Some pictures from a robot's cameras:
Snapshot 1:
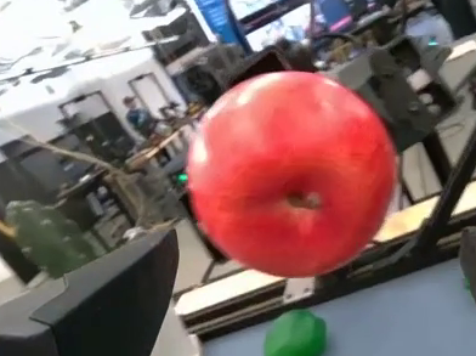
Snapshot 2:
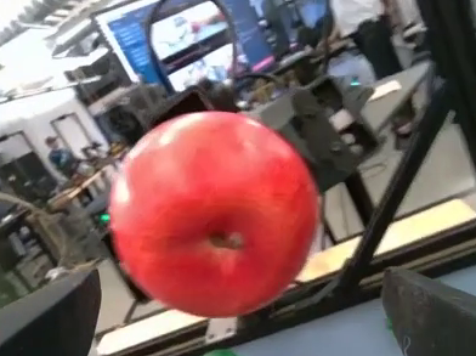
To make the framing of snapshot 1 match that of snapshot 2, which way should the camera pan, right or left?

right

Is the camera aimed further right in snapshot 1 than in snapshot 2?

no

